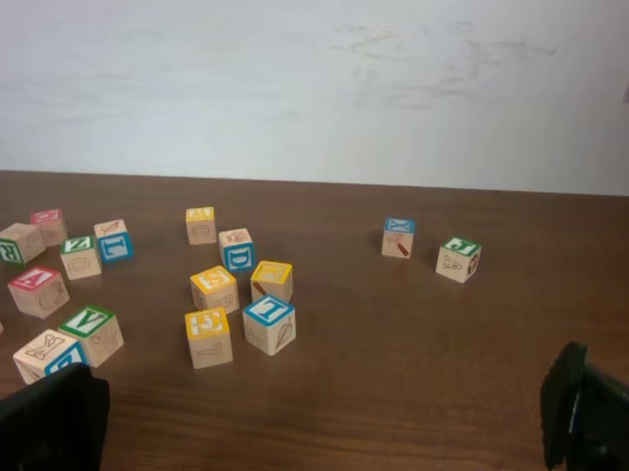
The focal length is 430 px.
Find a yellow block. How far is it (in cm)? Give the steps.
Position in the image: (206, 322)
Edge pixels: (187, 326), (226, 320)
Size in pixels = √((226 - 187)² + (326 - 320)²) = 39 px
Physical size ≈ 2.9 cm
Depth = focal length · physical size / size in pixels = 430 · 2.9 / 39 = 32.0 cm
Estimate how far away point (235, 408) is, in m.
0.291
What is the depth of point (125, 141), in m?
0.633
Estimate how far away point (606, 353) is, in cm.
33.5
